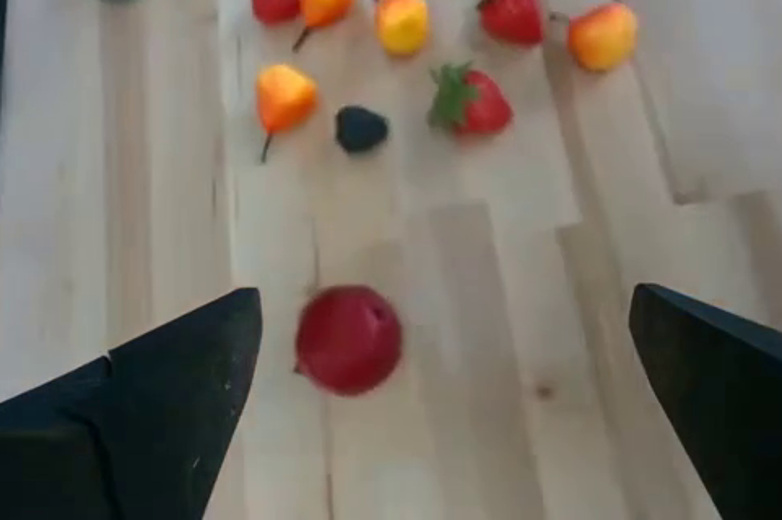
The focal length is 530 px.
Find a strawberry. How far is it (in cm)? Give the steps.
Position in the image: (469, 106)
Edge pixels: (434, 98), (504, 98)
Size in pixels = 504 - 434 = 70 px
True size: about 3.4 cm
Depth = focal length * true size / size in pixels = 530 * 3.4 / 70 = 25.7 cm
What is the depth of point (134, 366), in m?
0.071
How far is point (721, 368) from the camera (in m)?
0.082
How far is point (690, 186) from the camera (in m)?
0.251
